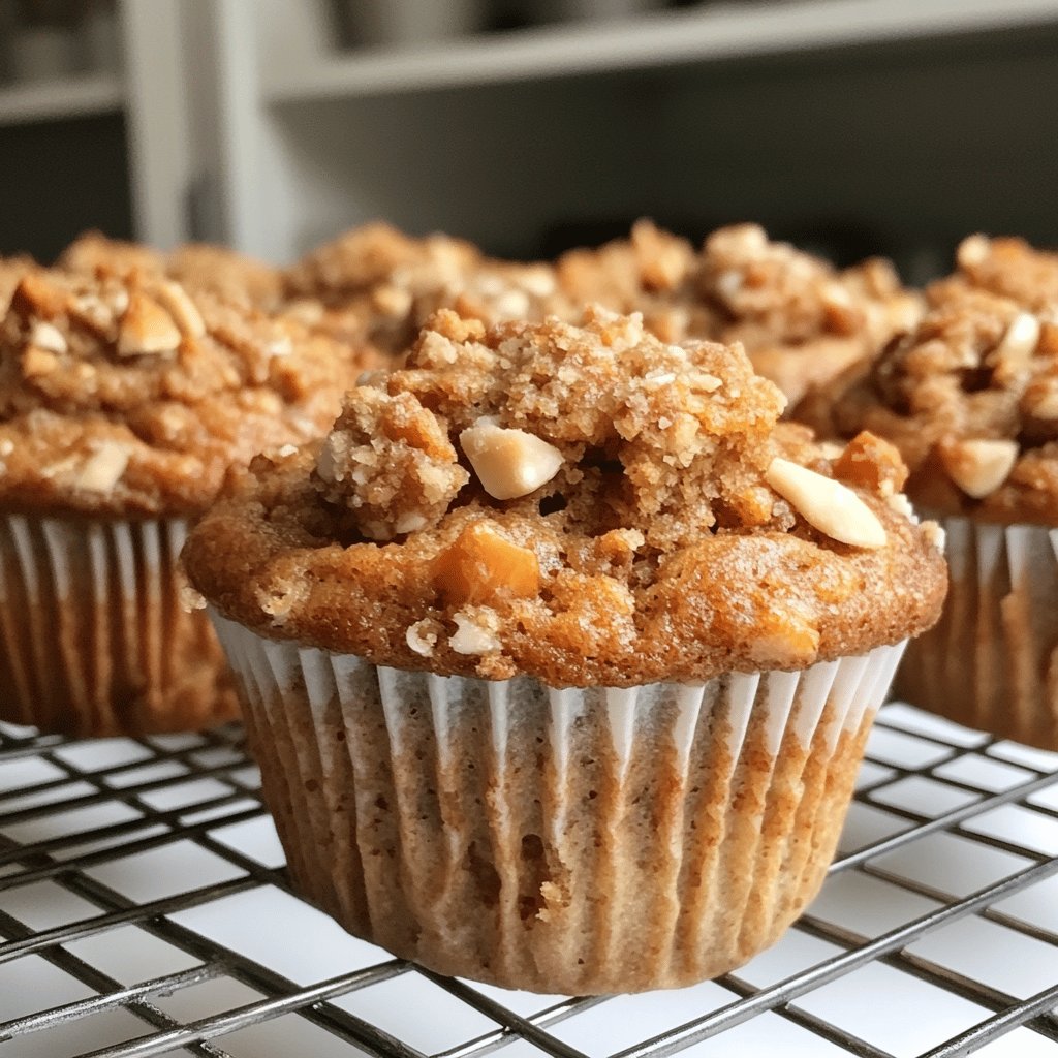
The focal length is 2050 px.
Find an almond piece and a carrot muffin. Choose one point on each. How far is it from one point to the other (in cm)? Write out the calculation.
Almond piece: pixel (827, 504), depth ≈ 19.8 cm
Carrot muffin: pixel (565, 649), depth ≈ 18.4 cm
Difference across the image ≈ 2.9 cm
Depth difference = 19.8 - 18.4 = 1.4 cm
Distance = √(difference across the image² + depth difference²) = √(2.9² + 1.4²) = 3.2 cm
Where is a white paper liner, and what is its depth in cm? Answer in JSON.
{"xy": [556, 807], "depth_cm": 19.5}
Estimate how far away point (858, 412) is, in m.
0.257
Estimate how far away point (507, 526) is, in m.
0.192
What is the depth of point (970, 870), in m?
0.239
